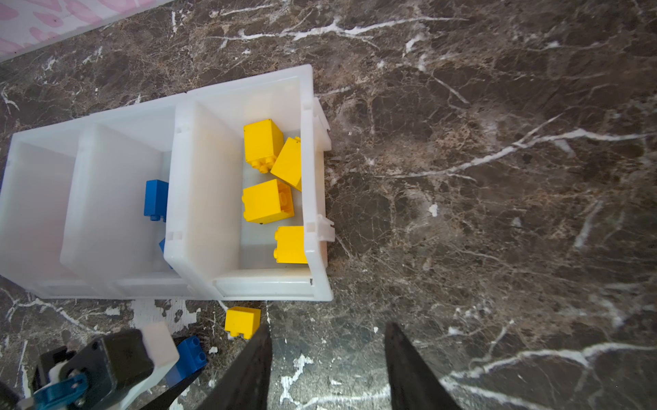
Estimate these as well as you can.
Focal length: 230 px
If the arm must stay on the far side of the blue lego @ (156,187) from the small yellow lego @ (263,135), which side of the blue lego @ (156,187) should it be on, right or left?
left
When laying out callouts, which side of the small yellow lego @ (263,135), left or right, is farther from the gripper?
left
